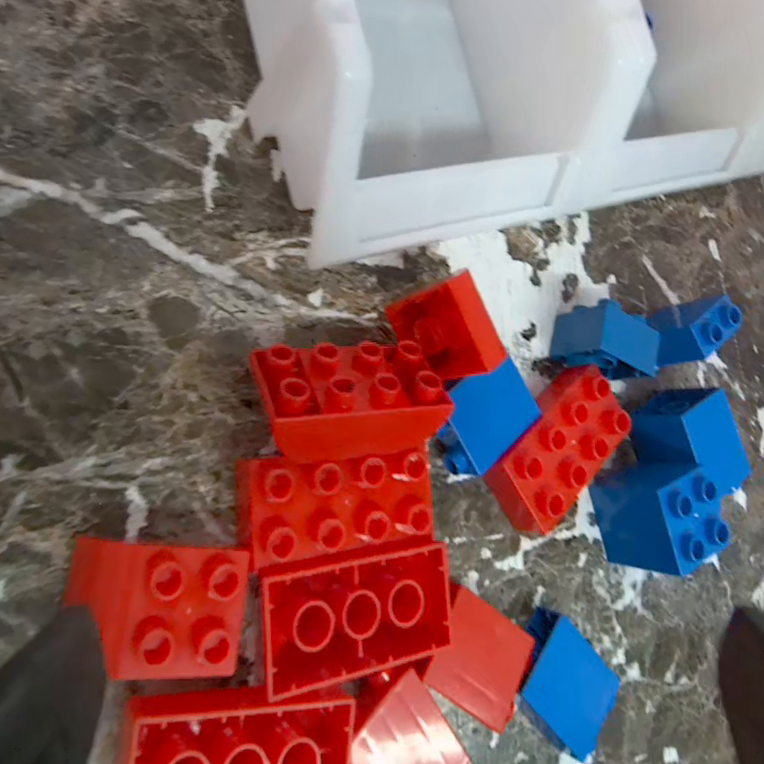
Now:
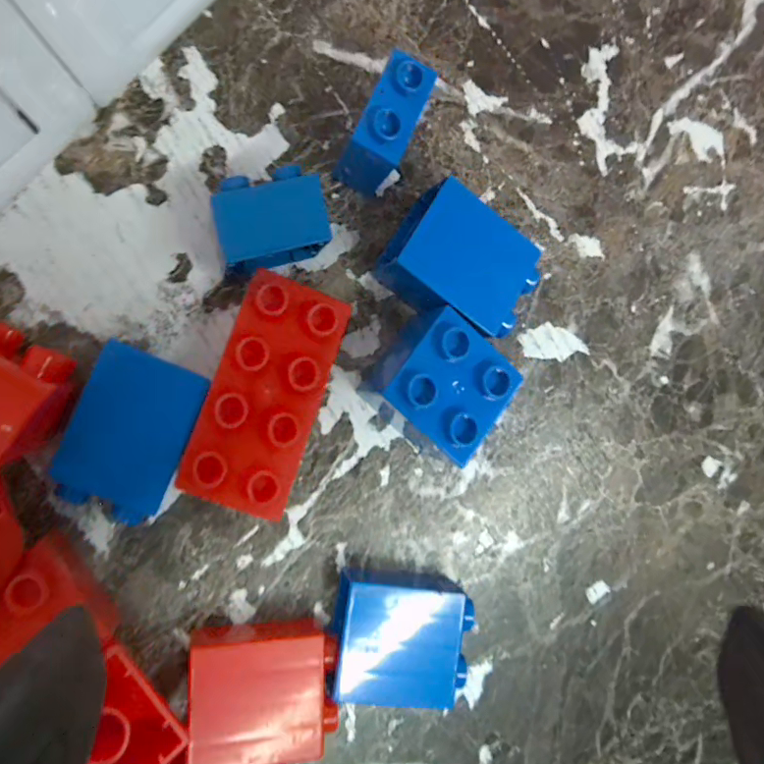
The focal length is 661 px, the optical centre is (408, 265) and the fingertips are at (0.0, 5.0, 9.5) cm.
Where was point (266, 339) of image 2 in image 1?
[589, 410]
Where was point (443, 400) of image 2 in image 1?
[686, 523]
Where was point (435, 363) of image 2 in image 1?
[691, 497]
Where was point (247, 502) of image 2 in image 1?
[543, 506]
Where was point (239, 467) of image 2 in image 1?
[543, 481]
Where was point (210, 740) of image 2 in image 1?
[448, 664]
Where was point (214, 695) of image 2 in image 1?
[464, 631]
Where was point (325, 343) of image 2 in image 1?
[611, 438]
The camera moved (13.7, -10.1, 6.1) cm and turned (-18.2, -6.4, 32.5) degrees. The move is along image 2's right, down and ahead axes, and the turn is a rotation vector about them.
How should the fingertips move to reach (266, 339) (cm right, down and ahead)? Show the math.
In image 1: (589, 410)
Lens distortion: small
With the camera's turn undone = (589, 410) rotated by (18.2, 6.4, -32.5) degrees = (662, 63)
Disparity in x = 662 - 266 = 396 px
Pixels from centre = 662 - 408 = 254 px
Depth = (focal length · move right - pixels from centre · move ahead) / disparity = (661 · 13.7 - 254 · 6.1) / 396 = (9055.7 - 1549.4) / 396 = 7506.3 / 396 = 19.0 cm
Right of the camera = (x - centre x) · depth / focal length = (266 - 408) · 19.0 / 661 = -4.1 cm
Down from the camera = (y - centre y) · depth / focal length = (339 - 265) · 19.0 / 661 = 2.1 cm
From the fingertips = (right, down, depth) - fingertips = (-4.1, 2.1, 19.0) - (0.0, 5.0, 9.5) = (-4.1, -2.9, 9.5) cm
Between the fingers? no
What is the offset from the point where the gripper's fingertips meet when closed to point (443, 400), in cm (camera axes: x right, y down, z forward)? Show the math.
In image 1: (686, 523)
Lens distortion: small
With the camera's turn undone = (686, 523) rotated by (18.2, 6.4, -32.5) degrees = (805, 108)
Disparity in x = 805 - 443 = 362 px
Pixels from centre = 805 - 408 = 397 px
Depth = (focal length · move right - pixels from centre · move ahead) / disparity = (661 · 13.7 - 397 · 6.1) / 362 = (9055.7 - 2421.7) / 362 = 6634 / 362 = 18.3 cm
Right of the camera ≈ 1.0 cm
Down from the camera ≈ 3.5 cm
From the fingertips = (right, down, depth) - fingertips = (1.0, 3.5, 18.3) - (0.0, 5.0, 9.5) = (1.0, -1.5, 8.8) cm
Between the fingers? no
